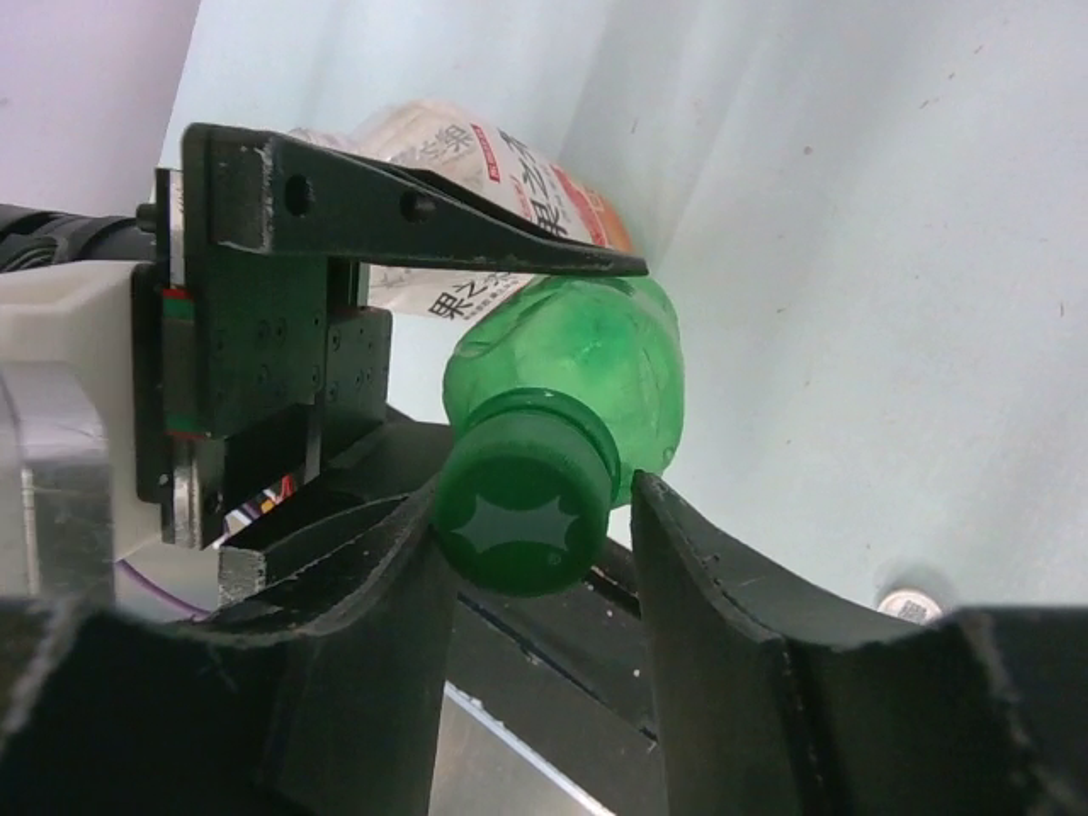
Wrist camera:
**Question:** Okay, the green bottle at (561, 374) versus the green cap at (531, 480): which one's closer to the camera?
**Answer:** Pretty sure it's the green cap.

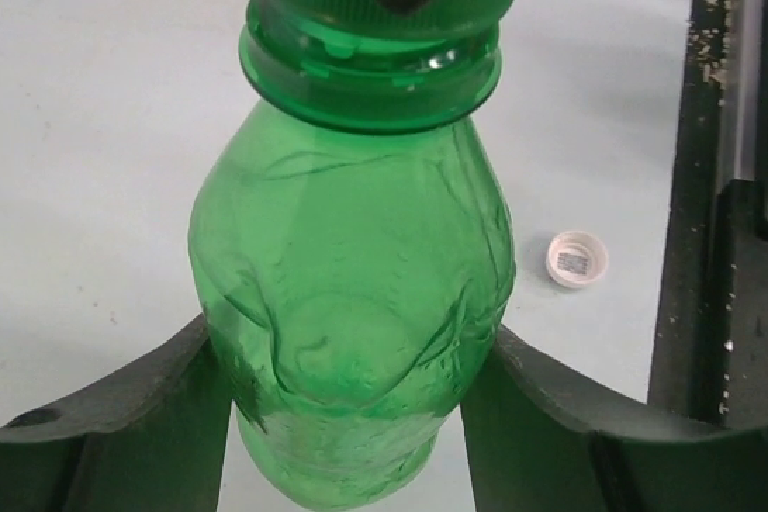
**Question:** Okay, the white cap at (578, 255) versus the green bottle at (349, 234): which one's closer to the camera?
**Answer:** Pretty sure it's the green bottle.

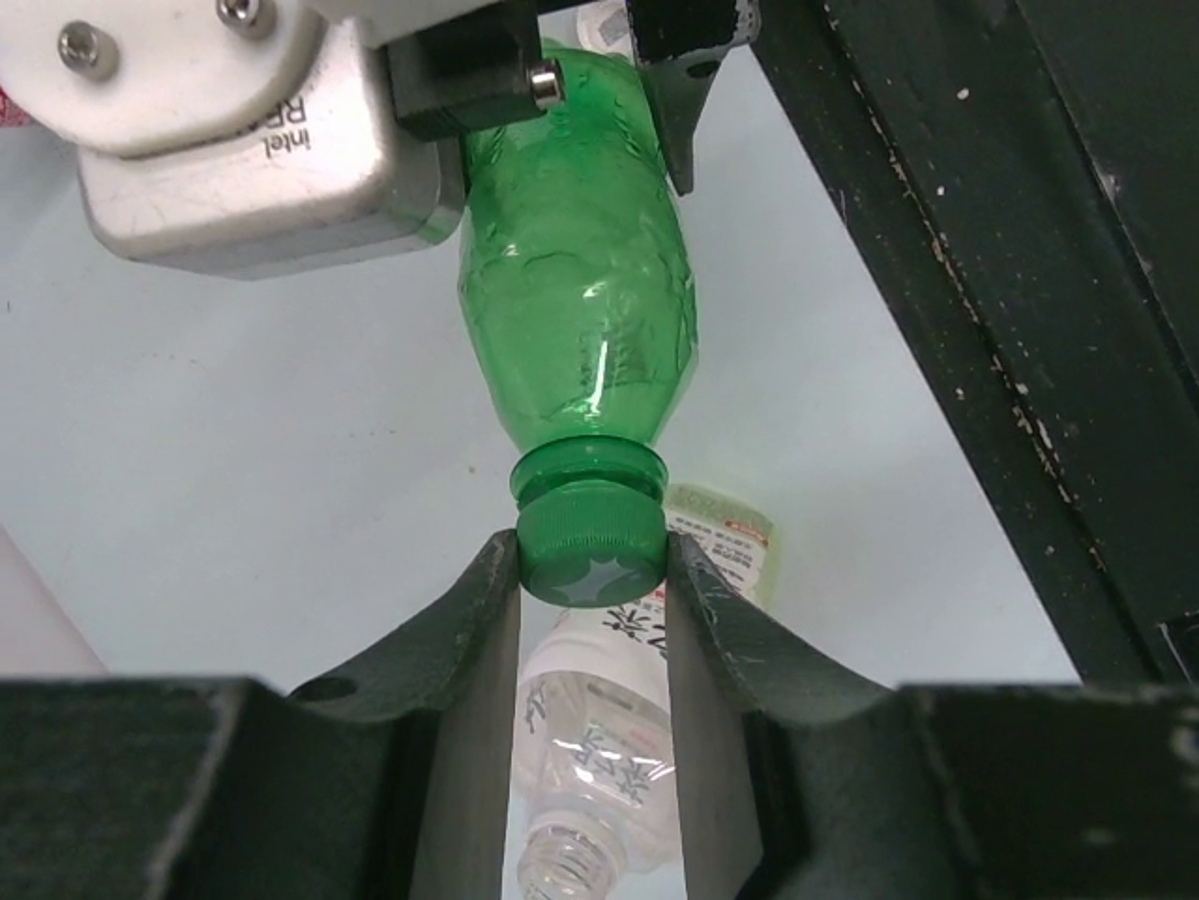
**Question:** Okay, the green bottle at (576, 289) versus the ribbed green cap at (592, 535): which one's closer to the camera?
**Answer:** Pretty sure it's the ribbed green cap.

